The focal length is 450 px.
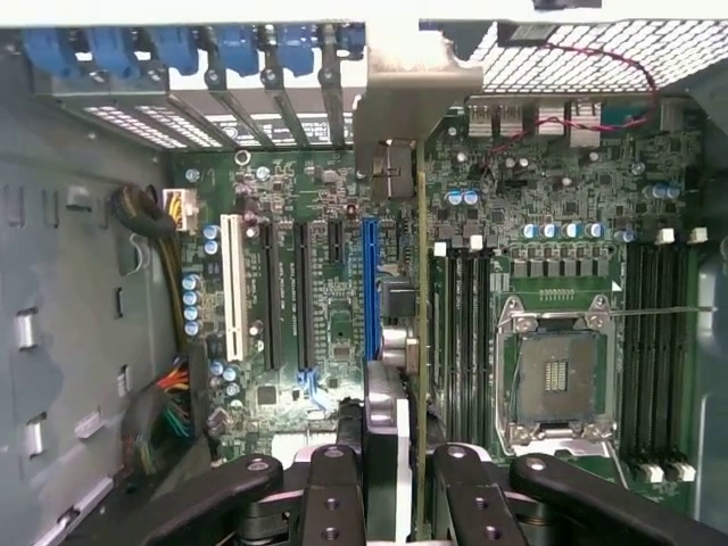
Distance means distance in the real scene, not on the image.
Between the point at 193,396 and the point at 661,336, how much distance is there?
0.940 ft

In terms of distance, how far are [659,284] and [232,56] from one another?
27.2 cm

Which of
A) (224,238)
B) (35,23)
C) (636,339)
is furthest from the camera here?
(636,339)

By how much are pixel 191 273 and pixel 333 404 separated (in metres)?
0.119

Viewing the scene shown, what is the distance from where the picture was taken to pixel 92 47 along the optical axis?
0.143m

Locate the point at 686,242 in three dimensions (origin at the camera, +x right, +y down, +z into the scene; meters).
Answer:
(0.191, -0.021, 0.262)

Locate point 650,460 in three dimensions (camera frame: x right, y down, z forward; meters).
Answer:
(0.181, 0.115, 0.279)

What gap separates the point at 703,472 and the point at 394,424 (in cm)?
27.7

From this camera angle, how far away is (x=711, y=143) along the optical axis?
263 millimetres

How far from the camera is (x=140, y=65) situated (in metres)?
0.154

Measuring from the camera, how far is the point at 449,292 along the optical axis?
0.896ft

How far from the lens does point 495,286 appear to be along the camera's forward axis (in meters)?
0.276

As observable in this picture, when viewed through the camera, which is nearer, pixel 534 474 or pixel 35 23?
pixel 534 474

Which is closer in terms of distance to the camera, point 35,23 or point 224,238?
point 35,23

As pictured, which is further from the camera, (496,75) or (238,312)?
(238,312)

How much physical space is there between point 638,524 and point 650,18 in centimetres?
12.5

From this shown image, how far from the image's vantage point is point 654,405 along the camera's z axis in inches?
11.14

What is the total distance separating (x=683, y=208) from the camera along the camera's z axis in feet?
0.899

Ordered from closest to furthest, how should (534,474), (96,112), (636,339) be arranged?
1. (534,474)
2. (96,112)
3. (636,339)

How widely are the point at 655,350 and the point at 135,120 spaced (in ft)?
1.043

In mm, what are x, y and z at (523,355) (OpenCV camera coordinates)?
(100, 48, 279)

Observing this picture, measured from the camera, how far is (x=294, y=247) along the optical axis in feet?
0.885

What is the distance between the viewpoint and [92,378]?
192 millimetres
